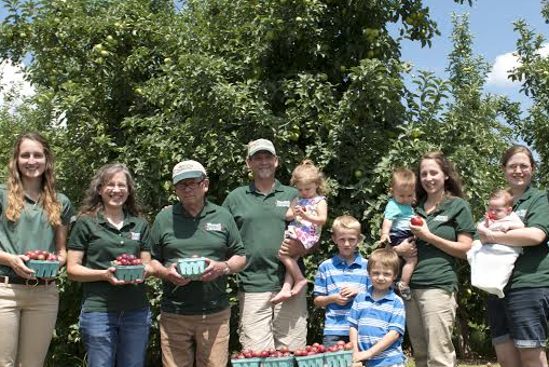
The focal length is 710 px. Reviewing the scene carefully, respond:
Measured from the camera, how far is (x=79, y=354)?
10.8 meters

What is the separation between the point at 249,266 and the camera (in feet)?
19.4

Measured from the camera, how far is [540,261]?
5.18 m

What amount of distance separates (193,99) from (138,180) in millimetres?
1140

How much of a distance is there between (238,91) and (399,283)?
2.35 meters

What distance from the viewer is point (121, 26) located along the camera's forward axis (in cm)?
804

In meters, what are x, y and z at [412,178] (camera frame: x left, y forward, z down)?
(-1.15, 5.84, -0.04)

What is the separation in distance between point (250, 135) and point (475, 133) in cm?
227

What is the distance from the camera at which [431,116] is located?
274 inches

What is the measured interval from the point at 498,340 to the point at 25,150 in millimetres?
3897

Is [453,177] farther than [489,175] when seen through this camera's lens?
No

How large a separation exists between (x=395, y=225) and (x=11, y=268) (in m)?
2.91

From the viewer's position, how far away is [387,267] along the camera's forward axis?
221 inches

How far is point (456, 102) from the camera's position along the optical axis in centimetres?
715

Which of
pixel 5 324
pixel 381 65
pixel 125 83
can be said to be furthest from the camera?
pixel 125 83

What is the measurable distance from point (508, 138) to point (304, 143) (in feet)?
15.9

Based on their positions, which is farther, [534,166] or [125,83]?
[125,83]

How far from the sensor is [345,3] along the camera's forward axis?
7141 mm

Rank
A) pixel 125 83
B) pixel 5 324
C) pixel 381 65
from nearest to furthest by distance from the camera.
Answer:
pixel 5 324
pixel 381 65
pixel 125 83

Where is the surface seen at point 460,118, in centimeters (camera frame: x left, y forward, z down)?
(-186, 697, -66)

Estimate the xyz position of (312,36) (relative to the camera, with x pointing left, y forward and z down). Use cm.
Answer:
(-39, 715, -149)

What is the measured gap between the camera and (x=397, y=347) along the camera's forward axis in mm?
5759
